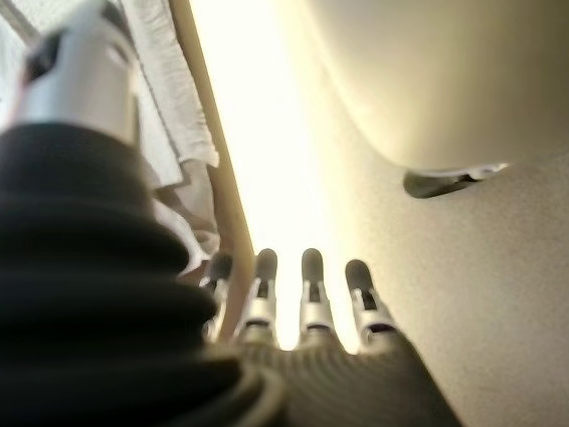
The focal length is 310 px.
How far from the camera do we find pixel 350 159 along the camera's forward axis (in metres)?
0.67

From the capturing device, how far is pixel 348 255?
0.67m

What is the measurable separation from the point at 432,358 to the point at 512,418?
147 millimetres

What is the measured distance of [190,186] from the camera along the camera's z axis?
20.13 inches

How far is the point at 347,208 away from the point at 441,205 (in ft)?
0.57

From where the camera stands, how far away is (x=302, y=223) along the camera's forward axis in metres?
0.70

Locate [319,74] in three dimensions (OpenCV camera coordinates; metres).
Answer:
(0.074, -0.307, 0.693)

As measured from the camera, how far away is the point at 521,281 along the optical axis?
571 mm

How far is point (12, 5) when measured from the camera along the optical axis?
1.400 ft

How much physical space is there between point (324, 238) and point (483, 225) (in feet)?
0.94

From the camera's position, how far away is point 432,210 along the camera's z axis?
0.62 meters

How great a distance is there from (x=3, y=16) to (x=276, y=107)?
1.549 ft

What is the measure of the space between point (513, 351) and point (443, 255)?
0.619 ft

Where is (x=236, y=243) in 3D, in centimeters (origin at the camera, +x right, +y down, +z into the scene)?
(-8.9, 5.4, 56.9)

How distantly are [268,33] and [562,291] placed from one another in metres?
0.76

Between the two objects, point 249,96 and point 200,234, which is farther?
point 249,96

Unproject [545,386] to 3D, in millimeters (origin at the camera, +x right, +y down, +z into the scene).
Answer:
(433, 287, 560)

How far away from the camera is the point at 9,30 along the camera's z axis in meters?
0.41

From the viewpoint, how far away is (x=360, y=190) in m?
0.66
